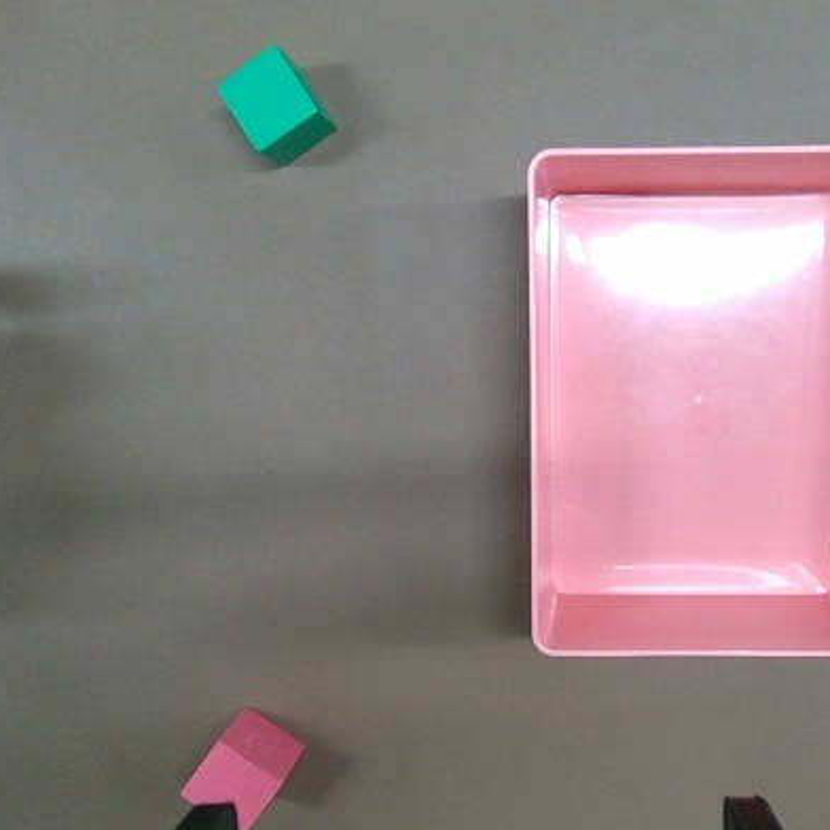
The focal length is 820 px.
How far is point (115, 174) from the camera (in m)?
0.589
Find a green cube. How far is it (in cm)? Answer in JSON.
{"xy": [269, 96], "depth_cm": 52.8}
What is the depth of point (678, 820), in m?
0.691
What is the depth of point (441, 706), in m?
0.676
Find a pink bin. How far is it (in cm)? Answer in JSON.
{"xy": [727, 295], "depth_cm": 59.0}
